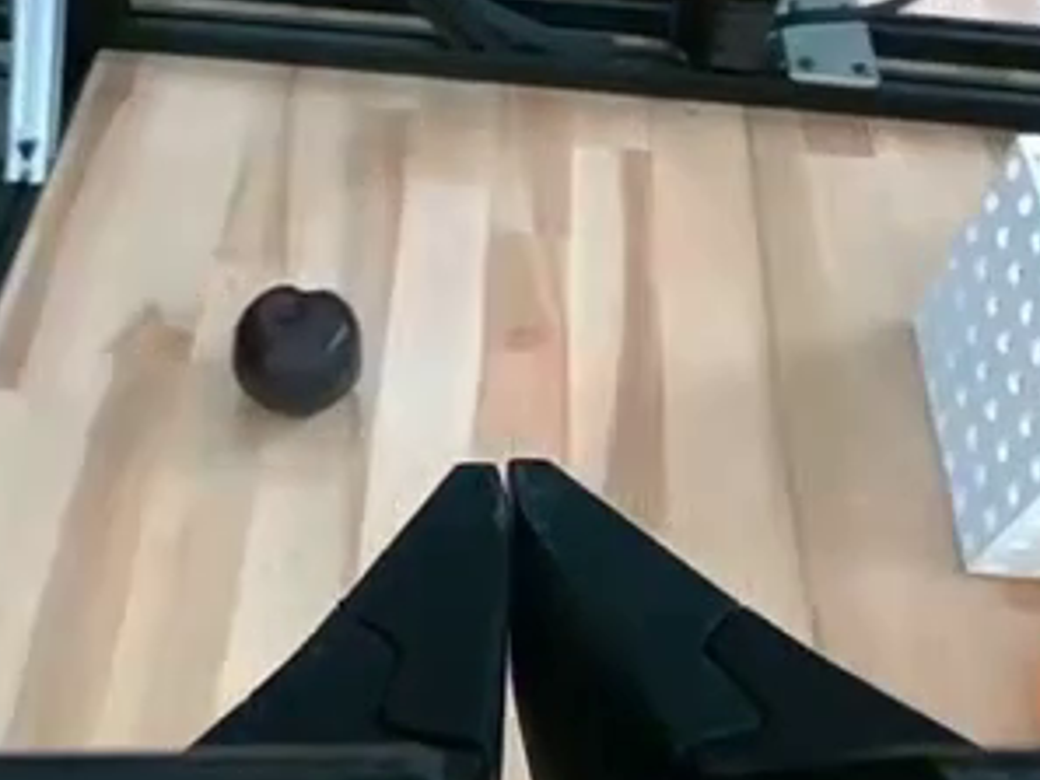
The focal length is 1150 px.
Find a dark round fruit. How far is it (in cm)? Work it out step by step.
Location: (299, 358)
Opposite edges: (232, 351), (358, 351)
Span in pixels = 358 − 232 = 126 px
Actual span ≈ 5.4 cm
Depth = focal length × actual span / span in pixels = 1150 × 5.4 / 126 = 49.3 cm
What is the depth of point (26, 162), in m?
0.599
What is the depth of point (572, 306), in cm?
56.2
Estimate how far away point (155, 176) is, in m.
0.605
